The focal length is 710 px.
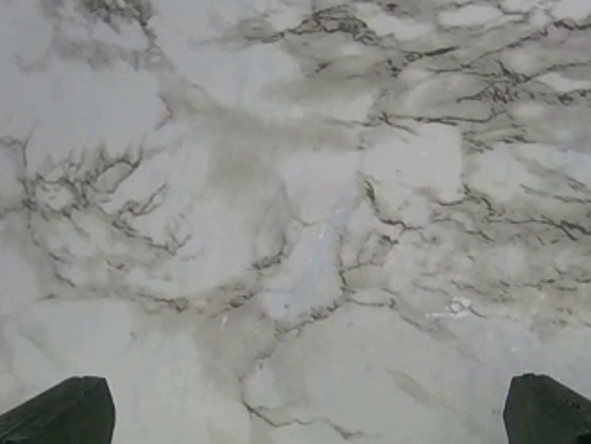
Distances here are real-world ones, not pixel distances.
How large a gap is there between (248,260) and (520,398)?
0.568 ft

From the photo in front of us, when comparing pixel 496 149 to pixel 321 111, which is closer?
pixel 496 149

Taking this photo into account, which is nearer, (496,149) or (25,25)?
(496,149)

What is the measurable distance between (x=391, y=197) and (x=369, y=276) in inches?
1.21

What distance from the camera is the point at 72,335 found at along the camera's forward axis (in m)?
0.34

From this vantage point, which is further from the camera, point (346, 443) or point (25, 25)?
point (25, 25)

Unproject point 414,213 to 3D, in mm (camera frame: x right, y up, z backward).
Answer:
(44, 3, -257)

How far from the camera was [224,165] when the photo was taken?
317 mm

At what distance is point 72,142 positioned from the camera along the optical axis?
38.3 centimetres

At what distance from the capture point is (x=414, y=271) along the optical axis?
0.25 meters

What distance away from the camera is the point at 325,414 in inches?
9.97

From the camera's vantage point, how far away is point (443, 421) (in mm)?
228

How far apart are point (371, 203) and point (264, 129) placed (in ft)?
0.22

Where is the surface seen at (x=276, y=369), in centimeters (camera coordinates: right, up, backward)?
(-0.7, -5.8, -27.1)

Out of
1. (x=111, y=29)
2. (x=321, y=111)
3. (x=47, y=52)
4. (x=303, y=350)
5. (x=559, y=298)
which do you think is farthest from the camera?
(x=47, y=52)

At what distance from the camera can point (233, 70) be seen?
330 millimetres

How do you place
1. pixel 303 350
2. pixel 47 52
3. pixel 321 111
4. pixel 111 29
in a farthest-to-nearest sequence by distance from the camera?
pixel 47 52 > pixel 111 29 > pixel 321 111 > pixel 303 350

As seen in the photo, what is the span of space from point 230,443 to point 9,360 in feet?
0.50

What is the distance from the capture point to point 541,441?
0.12 m

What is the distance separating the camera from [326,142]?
289 millimetres

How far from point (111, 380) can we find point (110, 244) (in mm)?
66

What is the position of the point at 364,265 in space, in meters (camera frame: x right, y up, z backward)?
(0.026, -0.017, -0.262)

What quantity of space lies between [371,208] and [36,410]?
6.66 inches
